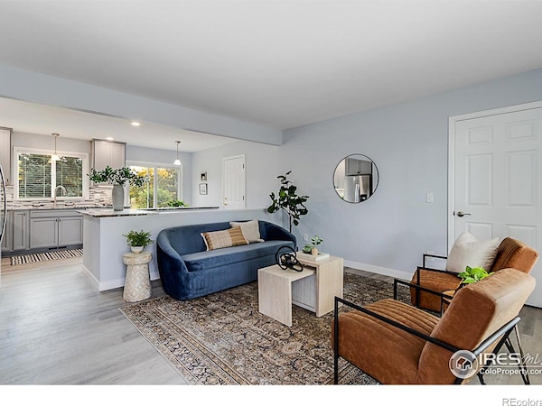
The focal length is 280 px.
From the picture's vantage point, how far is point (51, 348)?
2162mm

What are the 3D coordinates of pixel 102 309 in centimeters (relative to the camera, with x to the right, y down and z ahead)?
(-172, 110, 288)

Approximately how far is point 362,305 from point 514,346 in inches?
48.0

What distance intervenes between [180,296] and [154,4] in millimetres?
2663

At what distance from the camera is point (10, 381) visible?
1.79 meters

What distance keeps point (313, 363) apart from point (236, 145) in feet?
18.2

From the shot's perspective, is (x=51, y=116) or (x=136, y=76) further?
(x=51, y=116)

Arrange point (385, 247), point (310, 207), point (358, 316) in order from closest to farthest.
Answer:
point (358, 316) < point (385, 247) < point (310, 207)

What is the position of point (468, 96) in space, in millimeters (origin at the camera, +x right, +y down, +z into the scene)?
(2363, -1270, 3375)

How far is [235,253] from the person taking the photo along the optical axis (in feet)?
11.8

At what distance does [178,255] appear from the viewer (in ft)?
10.4

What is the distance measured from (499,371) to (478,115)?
8.94 ft

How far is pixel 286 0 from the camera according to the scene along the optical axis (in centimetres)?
186

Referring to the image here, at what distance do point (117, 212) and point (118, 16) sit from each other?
8.54 ft

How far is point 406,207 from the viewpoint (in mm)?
3916

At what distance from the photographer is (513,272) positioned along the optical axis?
139cm

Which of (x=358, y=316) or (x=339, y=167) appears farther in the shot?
(x=339, y=167)

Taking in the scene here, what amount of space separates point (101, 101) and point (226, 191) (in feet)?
13.3

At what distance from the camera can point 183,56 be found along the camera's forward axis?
103 inches

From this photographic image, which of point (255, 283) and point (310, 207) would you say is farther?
point (310, 207)

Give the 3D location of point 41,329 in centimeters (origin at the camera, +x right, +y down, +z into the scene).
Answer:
(-201, 111, 246)

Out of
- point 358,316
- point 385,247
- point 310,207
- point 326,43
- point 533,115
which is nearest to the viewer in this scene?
point 358,316

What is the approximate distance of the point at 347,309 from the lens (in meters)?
2.95
